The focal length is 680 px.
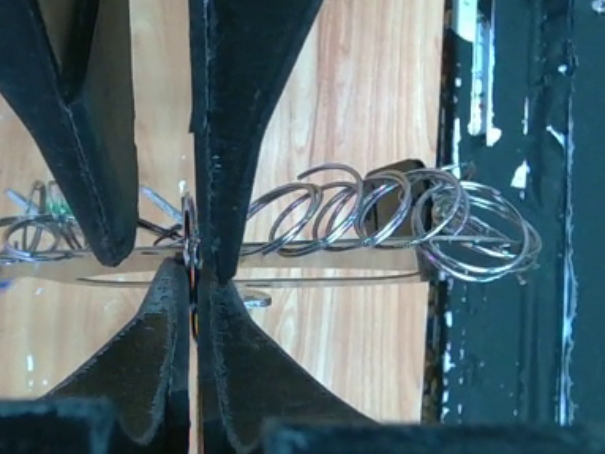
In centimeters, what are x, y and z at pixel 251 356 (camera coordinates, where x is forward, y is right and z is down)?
(9.4, -0.7, 1.8)

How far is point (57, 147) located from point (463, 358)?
1.068 feet

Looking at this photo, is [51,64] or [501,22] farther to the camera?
[501,22]

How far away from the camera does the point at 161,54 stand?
36.7 cm

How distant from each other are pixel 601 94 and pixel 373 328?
0.179 m

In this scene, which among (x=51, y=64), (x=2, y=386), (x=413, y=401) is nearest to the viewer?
(x=51, y=64)

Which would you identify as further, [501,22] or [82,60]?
[501,22]

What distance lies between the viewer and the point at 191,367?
0.312 feet

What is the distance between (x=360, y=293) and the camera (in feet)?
1.248

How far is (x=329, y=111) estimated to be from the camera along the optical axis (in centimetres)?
38.0

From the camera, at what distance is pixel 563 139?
395 mm

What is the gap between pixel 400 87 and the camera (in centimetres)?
38.6

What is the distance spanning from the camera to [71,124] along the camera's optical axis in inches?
3.68

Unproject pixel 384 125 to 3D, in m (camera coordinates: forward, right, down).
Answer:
(0.384, 0.044, -0.056)

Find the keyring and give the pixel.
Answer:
[343, 266]

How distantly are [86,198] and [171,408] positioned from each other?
0.147 feet

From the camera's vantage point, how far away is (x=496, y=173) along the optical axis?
0.392 metres

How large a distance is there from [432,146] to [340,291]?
0.094 m
